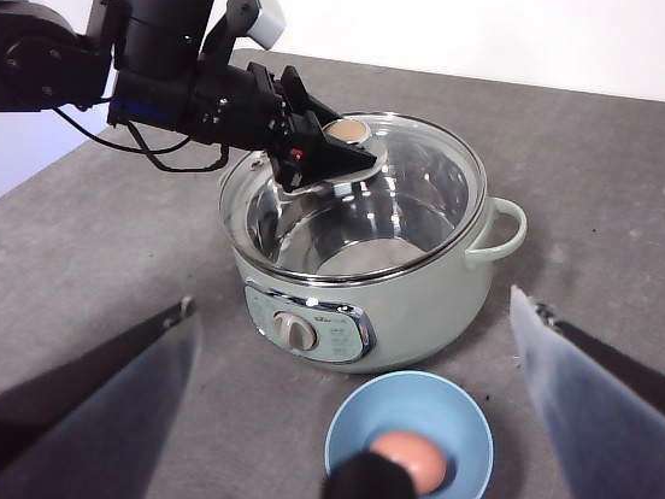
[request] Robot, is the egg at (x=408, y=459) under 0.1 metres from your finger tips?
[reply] No.
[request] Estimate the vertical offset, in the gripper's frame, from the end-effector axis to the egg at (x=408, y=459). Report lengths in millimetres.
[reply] 241 millimetres down.
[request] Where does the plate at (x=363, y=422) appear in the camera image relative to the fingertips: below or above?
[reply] Below.
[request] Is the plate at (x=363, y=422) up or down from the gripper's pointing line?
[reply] Down.
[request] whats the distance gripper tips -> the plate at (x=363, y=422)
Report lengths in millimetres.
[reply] 329 millimetres.
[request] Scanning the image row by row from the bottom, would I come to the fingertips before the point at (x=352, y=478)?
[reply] No.
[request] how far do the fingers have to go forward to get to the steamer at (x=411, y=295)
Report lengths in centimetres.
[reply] 24.6 centimetres.
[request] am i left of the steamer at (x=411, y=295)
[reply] Yes.
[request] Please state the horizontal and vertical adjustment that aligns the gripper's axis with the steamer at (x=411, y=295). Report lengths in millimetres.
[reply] 40 millimetres to the right / 140 millimetres down.
